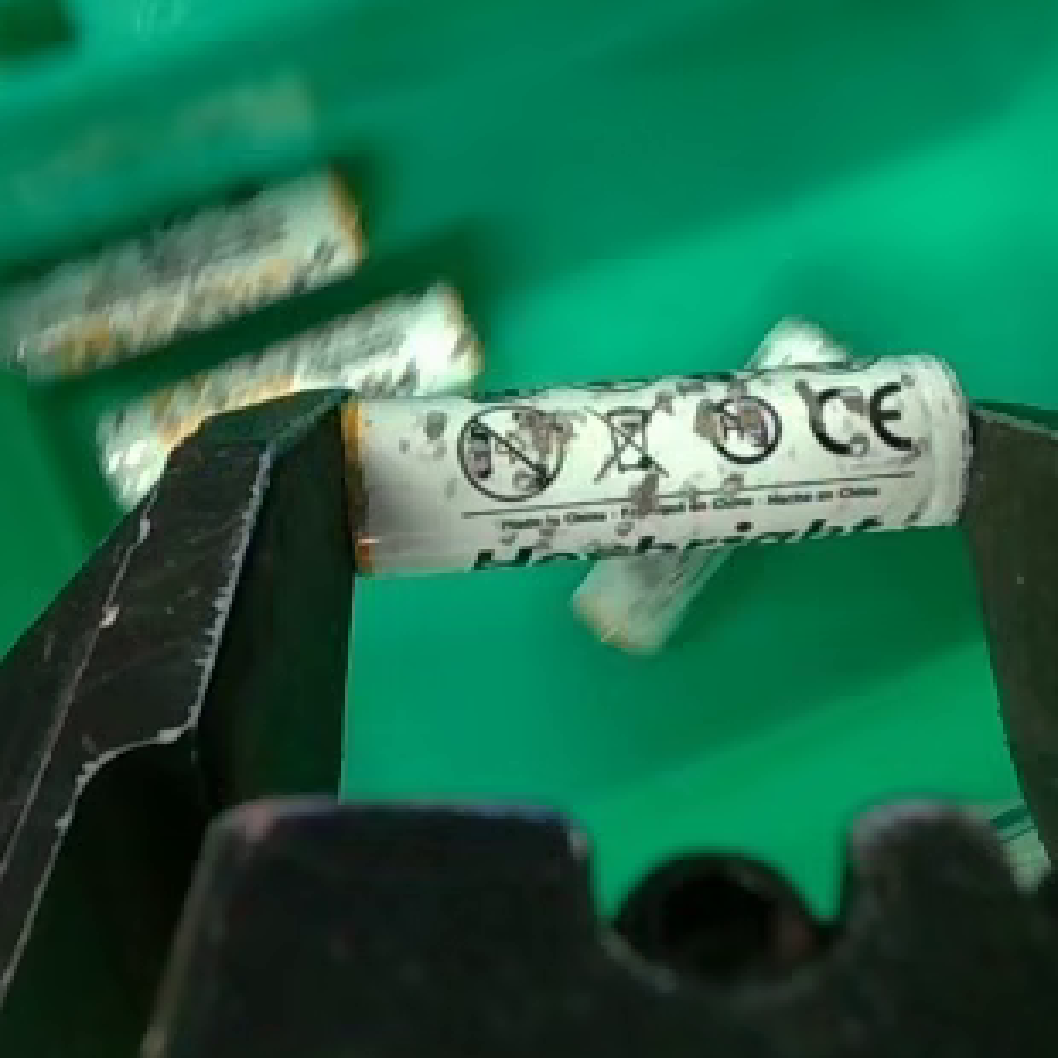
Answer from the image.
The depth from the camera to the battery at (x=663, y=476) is 10.6 cm.
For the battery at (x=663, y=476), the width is 1.3 cm.
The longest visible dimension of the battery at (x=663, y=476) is 5.0 cm.
